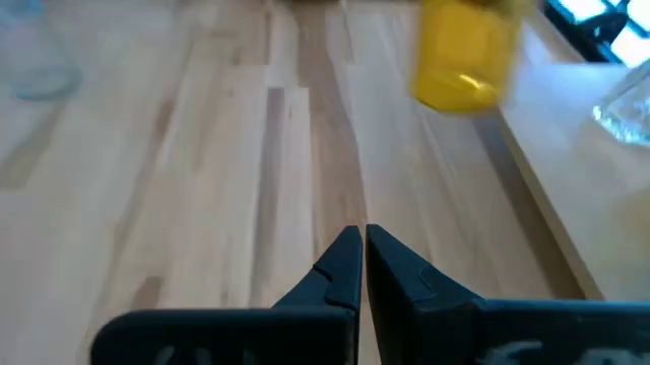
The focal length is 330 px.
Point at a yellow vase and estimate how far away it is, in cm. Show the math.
Location: (470, 26)
Endpoints: (419, 48), (515, 59)
Apparent size = √((515 − 419)² + (59 − 48)²) = 97 px
Physical size ≈ 5.4 cm
Distance = focal length × physical size / apparent size = 330 × 5.4 / 97 = 18.4 cm
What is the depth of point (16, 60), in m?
0.345
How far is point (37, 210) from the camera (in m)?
0.244
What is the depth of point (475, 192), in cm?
28.4
